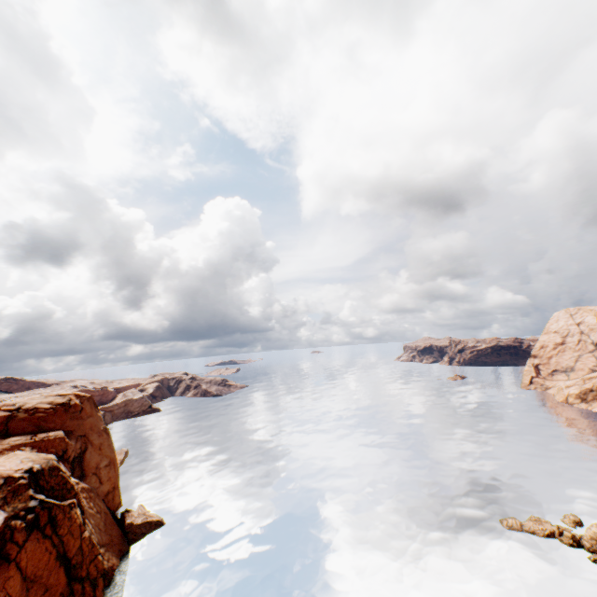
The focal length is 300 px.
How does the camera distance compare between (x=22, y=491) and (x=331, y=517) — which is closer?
(x=22, y=491)

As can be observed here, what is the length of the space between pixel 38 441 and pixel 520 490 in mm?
68731

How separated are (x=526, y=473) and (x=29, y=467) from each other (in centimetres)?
6860

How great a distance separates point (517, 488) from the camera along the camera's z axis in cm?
4578

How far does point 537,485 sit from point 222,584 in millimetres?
47278

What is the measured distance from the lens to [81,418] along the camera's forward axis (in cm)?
4728

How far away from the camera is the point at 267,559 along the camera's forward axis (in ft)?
116

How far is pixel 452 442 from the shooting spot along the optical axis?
6494 centimetres

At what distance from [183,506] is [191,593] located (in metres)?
18.5

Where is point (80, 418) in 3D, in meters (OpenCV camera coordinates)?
(-34.32, 18.89, 47.03)

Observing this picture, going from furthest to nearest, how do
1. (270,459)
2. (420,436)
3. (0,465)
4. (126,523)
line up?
(420,436) → (270,459) → (126,523) → (0,465)

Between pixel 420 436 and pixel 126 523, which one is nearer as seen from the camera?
pixel 126 523

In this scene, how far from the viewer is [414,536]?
37.1 meters

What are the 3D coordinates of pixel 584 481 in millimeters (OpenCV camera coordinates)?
(44119, 28285, 46062)

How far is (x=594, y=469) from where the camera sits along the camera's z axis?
49.3m

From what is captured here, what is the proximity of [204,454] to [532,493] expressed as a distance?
6239 centimetres

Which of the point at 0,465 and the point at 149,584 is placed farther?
the point at 149,584

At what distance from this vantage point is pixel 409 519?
40562mm

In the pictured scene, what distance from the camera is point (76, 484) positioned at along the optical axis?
37.1m

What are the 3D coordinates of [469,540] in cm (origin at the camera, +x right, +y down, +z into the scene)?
(2046, 2894, 3569)

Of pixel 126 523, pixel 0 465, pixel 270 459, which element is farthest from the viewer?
pixel 270 459

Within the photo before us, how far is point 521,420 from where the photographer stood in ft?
247

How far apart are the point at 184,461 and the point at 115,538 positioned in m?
28.8
